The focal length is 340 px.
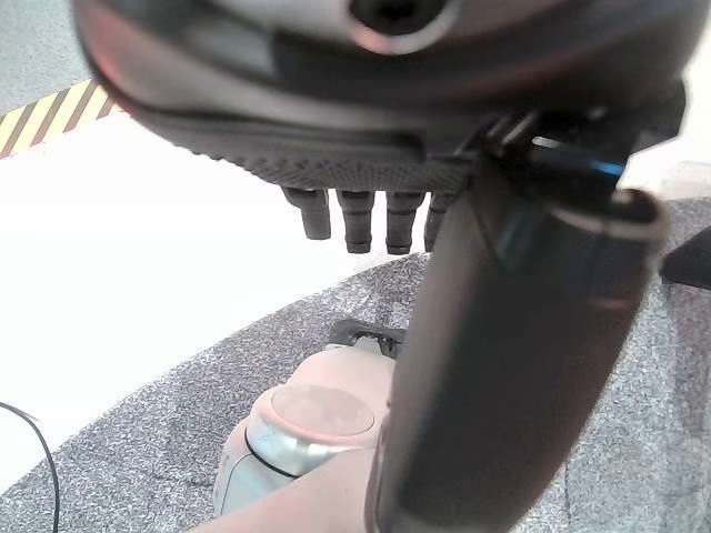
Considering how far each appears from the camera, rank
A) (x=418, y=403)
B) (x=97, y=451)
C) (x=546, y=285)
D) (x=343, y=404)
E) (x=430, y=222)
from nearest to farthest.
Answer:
(x=546, y=285), (x=418, y=403), (x=430, y=222), (x=343, y=404), (x=97, y=451)

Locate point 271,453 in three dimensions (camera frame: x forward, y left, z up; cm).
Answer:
(18.6, 5.4, -9.5)

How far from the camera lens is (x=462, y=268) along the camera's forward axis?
6.2 centimetres

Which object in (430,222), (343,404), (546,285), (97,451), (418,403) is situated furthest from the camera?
(97,451)

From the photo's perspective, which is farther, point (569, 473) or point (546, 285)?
point (569, 473)

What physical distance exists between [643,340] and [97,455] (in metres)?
0.83

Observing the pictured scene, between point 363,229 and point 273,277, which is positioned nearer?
point 363,229

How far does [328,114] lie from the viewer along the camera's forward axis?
0.173ft

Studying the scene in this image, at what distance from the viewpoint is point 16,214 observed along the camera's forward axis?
1.729ft

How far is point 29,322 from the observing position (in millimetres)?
507

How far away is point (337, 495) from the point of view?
127 millimetres

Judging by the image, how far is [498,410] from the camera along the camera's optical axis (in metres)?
0.07

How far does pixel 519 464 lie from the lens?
0.240 feet

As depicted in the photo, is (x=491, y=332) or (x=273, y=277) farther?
(x=273, y=277)

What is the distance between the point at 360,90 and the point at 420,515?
10.0 centimetres

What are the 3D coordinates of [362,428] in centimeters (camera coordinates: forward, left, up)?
(19.9, 0.4, -8.7)

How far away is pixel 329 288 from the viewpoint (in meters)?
0.52

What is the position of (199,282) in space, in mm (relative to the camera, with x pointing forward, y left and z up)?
(517, 261, -4)

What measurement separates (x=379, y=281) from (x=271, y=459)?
0.35m

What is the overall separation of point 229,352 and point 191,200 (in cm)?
24.4

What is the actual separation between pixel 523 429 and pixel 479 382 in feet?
0.05

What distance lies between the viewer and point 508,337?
0.06 m
